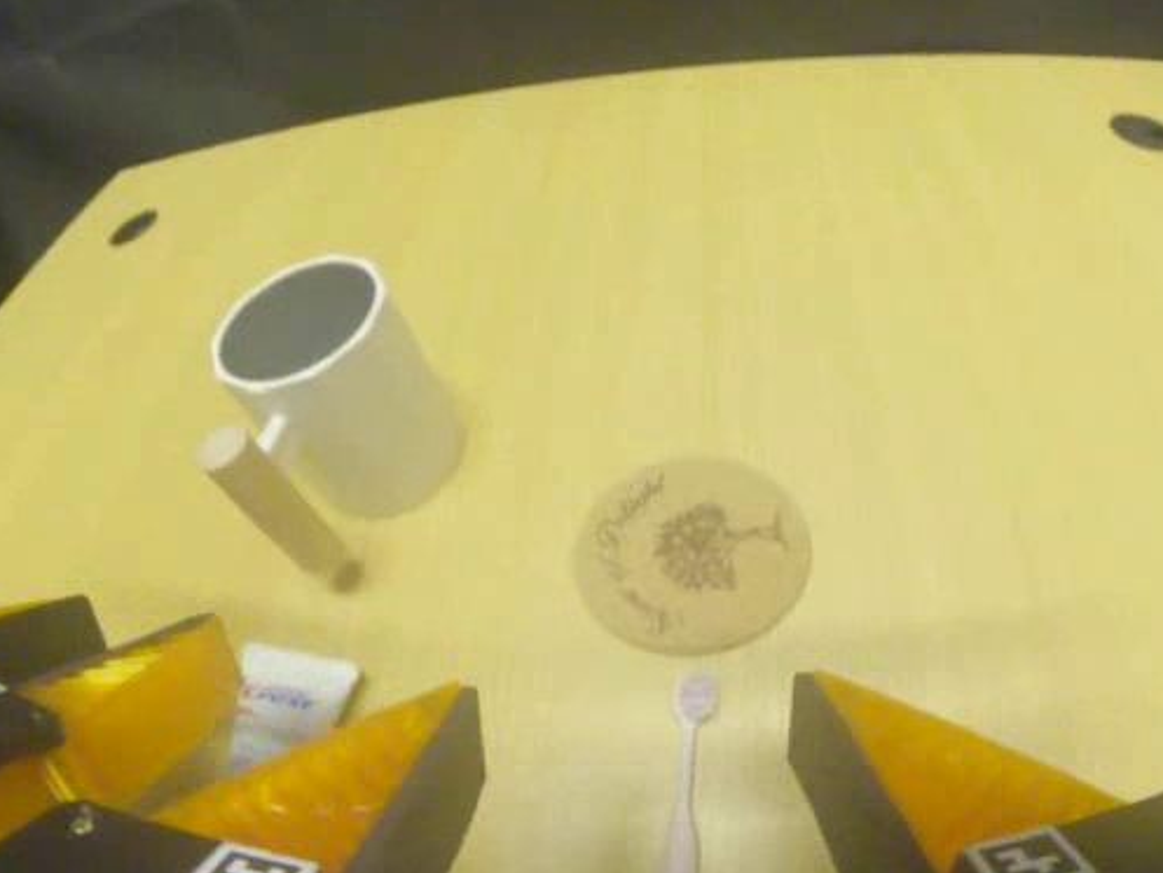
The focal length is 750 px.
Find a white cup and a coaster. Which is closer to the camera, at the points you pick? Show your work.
White cup: at (331, 377), depth: about 24.2 cm
Coaster: at (693, 548), depth: about 26.8 cm
Depths: 24.2 < 26.8
Closer: white cup
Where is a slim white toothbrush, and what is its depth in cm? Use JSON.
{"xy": [693, 700], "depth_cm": 22.4}
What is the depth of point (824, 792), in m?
0.118
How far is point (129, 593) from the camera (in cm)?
27.9
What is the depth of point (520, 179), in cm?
49.7
